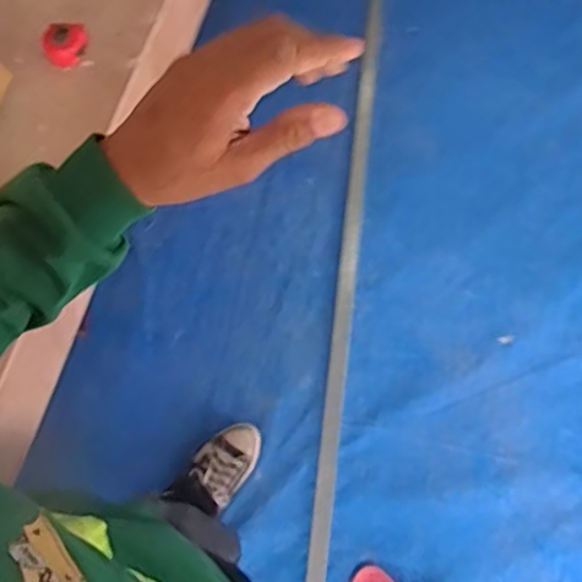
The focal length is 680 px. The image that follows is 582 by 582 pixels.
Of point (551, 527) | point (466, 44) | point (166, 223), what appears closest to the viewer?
point (551, 527)

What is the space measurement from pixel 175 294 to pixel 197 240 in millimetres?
146

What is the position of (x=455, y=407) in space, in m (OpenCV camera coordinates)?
(0.348, 0.236, 1.538)

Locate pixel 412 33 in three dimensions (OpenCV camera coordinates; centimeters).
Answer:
(34.4, -73.1, 186.2)

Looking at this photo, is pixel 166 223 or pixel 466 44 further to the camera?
pixel 466 44

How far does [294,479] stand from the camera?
4.905 ft

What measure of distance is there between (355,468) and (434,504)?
0.167m

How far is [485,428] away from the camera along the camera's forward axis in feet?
5.017

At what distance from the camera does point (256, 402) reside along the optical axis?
1.546m

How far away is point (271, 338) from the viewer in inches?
62.40

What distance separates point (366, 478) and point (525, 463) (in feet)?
1.083

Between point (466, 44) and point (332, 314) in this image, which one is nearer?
point (332, 314)

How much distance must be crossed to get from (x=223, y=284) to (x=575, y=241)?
0.865 m

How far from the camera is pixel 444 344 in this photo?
5.204 ft

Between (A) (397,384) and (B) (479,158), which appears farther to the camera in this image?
(B) (479,158)

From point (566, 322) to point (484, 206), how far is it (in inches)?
13.27

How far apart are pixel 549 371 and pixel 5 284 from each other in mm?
1382

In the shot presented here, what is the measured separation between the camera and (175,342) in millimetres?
1583

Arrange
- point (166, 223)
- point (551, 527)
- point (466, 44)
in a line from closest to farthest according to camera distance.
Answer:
point (551, 527) < point (166, 223) < point (466, 44)

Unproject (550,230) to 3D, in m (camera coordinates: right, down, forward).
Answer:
(0.643, -0.158, 1.724)

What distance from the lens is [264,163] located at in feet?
1.377

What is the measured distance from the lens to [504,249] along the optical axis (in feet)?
5.617

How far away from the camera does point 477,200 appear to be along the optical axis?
175.5 centimetres
